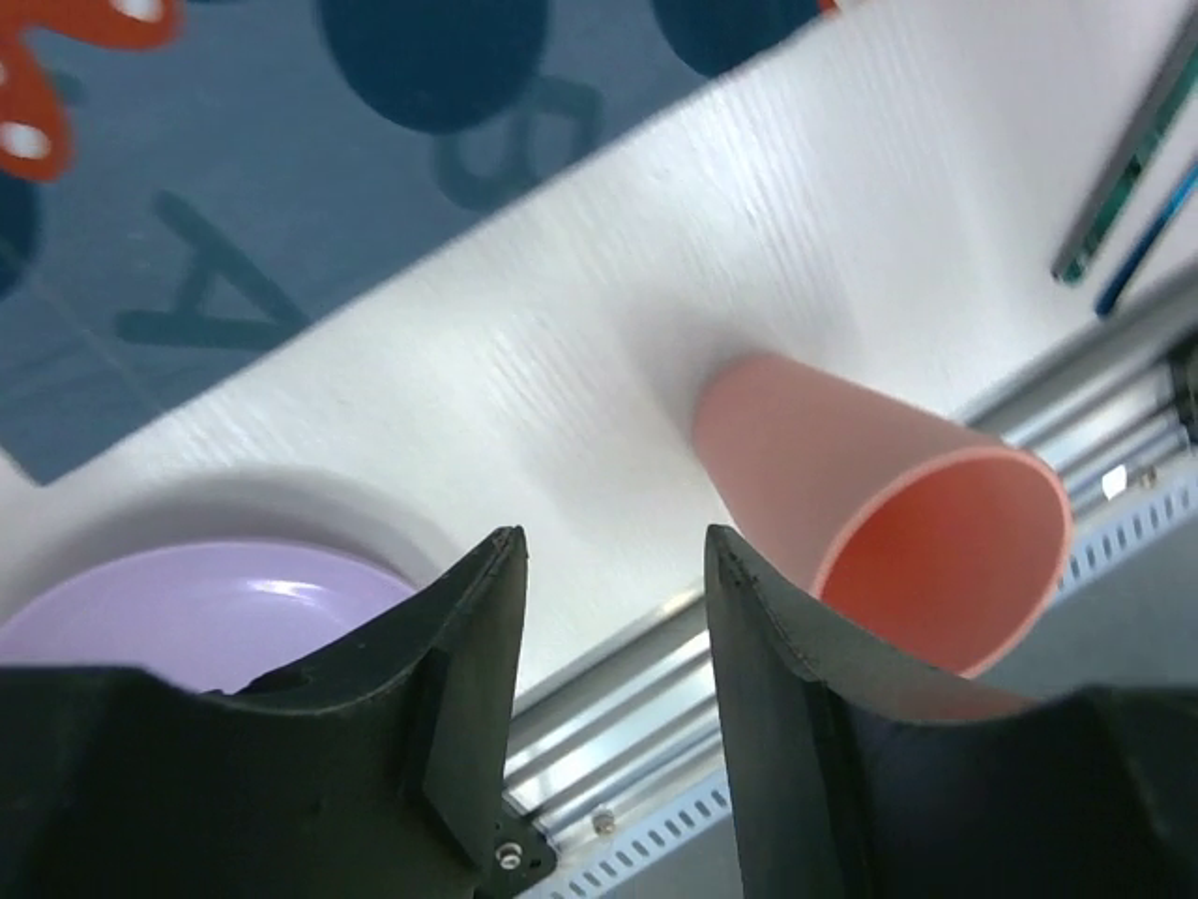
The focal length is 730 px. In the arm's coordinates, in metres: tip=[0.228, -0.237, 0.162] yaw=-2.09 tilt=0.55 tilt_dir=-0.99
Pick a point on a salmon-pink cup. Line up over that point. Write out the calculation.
Salmon-pink cup: at (929, 529)
Spot straight below the gripper: (514, 362)
Error right in the picture ≈ 0.135 m
Error up in the picture ≈ -0.052 m
Picture right, in the arm's axes = (cos(yaw), sin(yaw)) = (cos(-2.09), sin(-2.09)) = (-0.496, -0.868)
Picture up, in the arm's axes = (-sin(yaw), cos(yaw)) = (0.868, -0.496)
Move = error right × picture right + error up × picture up = 0.135 × (-0.496, -0.868) + (-0.052) × (0.868, -0.496) = (-0.112, -0.091) m
New position = tip + move = (0.228, -0.237) + (-0.112, -0.091) = (0.116, -0.328) m
Distance to move = √((-0.112)² + (-0.091)²) = 0.144 m
Already lined up (within 0.02 m)? 0.144 ≥ 0.02, so no
